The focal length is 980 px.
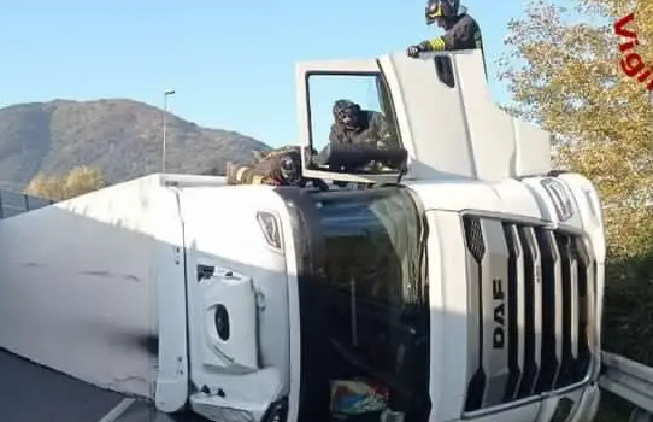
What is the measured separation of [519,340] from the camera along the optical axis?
6828mm

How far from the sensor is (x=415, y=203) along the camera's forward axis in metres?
6.91

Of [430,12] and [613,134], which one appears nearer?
[430,12]

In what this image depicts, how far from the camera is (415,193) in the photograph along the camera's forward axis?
6.97 meters

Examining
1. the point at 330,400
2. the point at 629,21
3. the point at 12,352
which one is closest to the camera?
the point at 330,400

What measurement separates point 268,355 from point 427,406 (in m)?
1.14

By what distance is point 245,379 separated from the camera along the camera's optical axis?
6.90 metres

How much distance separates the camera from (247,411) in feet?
22.5

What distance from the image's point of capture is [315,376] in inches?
260

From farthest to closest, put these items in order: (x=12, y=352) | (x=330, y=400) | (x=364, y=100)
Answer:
(x=12, y=352) > (x=364, y=100) > (x=330, y=400)

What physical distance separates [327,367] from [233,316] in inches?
30.0

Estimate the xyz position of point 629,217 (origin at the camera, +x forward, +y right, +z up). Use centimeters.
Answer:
(1470, 441, -11)

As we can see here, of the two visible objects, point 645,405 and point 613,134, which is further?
point 613,134

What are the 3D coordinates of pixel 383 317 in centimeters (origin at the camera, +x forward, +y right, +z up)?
(670, 39, -73)

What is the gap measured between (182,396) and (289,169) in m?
2.28

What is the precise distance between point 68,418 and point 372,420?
109 inches

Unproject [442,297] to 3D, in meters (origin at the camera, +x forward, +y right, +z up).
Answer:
(6.62, 0.78, -0.58)

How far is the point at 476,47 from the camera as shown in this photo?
8.68m

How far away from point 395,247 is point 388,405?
3.57 ft

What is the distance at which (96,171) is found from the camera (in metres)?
76.8

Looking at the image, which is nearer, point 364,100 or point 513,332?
point 513,332

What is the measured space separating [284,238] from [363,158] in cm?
113

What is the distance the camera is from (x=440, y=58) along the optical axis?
829cm
